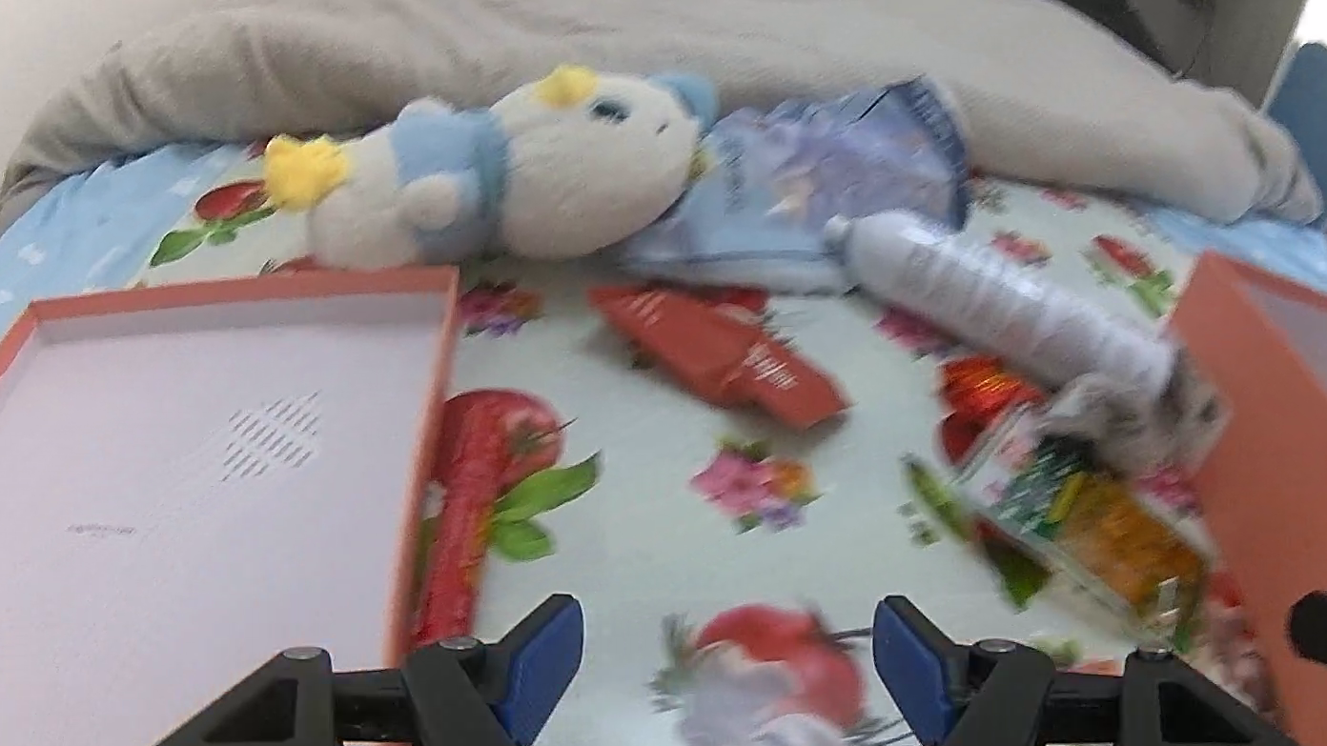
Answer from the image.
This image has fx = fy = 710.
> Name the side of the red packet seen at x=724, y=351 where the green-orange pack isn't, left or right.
left
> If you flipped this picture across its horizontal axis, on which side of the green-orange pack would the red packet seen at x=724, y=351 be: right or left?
left
